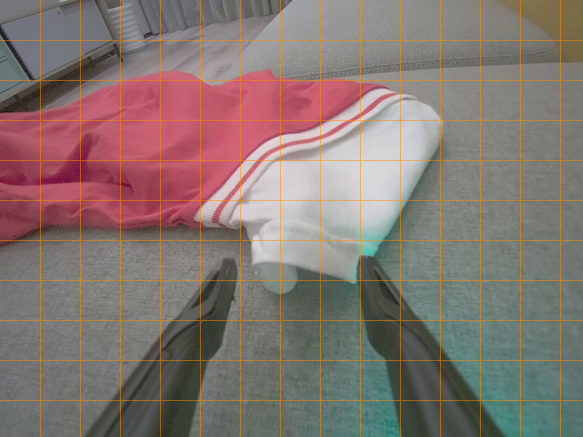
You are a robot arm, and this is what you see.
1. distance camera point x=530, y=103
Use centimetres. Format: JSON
{"answer_cm": 21}
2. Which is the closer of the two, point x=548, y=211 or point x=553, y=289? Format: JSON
{"answer": "point x=553, y=289"}
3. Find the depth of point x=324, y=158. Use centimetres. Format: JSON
{"answer_cm": 16}
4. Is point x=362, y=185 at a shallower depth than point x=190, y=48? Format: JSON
{"answer": true}
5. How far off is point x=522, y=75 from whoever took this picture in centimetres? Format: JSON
{"answer_cm": 25}
